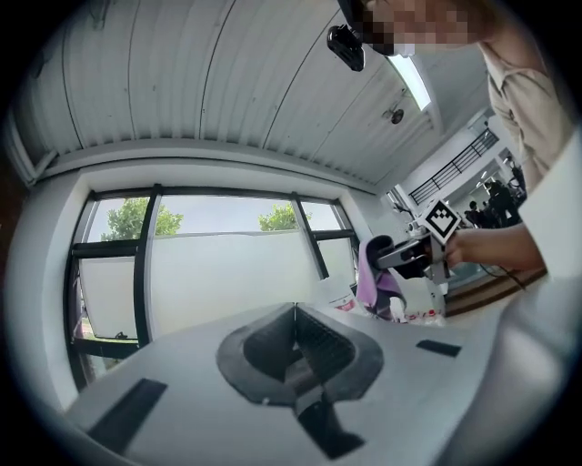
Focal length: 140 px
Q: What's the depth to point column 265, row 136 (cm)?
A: The camera is 137.9cm from point column 265, row 136.
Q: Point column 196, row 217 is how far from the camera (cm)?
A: Around 125.8cm.
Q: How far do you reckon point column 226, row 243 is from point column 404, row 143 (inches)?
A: ~127.9in
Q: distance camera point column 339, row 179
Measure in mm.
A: It's roughly 2148mm from the lens.
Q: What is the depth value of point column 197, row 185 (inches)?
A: Roughly 51.9in from the viewpoint.
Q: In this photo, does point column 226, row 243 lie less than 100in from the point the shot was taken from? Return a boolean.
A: True
